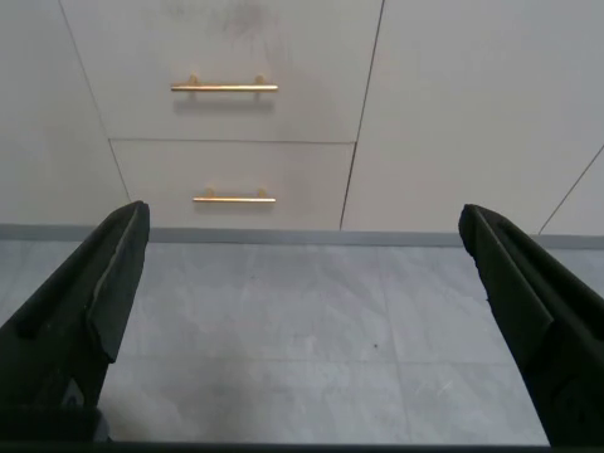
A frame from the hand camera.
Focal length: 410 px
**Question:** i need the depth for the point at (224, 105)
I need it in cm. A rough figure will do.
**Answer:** 63 cm.

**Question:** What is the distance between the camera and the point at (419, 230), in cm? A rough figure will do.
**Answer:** 89 cm.

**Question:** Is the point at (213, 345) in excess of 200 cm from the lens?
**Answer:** No.

